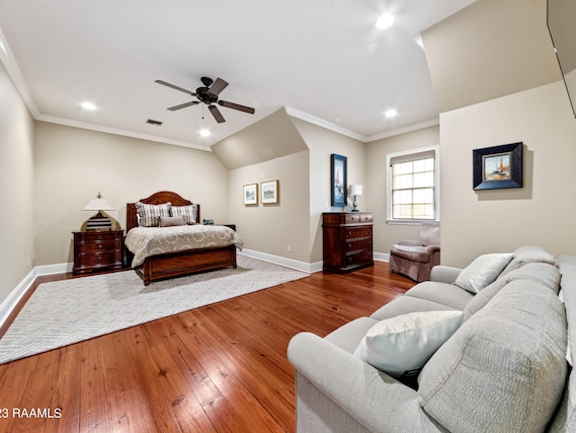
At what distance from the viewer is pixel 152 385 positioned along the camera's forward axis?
166 cm

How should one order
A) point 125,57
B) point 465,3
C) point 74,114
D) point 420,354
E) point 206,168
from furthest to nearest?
1. point 206,168
2. point 74,114
3. point 125,57
4. point 465,3
5. point 420,354

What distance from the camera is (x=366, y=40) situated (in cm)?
242

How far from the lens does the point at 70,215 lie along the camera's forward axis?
477 cm

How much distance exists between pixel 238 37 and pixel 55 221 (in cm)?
477

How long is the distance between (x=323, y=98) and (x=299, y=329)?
3249 mm

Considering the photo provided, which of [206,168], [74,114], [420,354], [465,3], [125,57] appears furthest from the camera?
[206,168]

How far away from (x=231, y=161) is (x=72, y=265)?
12.8 feet

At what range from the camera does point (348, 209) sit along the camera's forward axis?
17.6 ft

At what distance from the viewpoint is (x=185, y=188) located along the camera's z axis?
616 cm

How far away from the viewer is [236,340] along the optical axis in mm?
2192

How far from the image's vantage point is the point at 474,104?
2578 millimetres

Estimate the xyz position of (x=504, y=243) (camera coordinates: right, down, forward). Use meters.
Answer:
(2.23, 0.28, 2.43)

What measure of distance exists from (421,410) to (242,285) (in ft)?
10.8

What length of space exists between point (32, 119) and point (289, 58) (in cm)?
466

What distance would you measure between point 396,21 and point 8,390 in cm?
407

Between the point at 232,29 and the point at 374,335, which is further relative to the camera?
the point at 232,29

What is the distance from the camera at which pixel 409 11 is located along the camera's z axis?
2062 millimetres

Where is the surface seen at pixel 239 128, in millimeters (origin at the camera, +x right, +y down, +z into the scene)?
(-989, -1816, 5060)

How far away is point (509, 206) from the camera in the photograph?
94.6 inches

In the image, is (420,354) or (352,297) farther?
(352,297)

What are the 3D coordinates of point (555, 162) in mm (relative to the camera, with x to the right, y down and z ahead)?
(2447, -490, 2146)

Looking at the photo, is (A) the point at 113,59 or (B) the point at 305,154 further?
(B) the point at 305,154
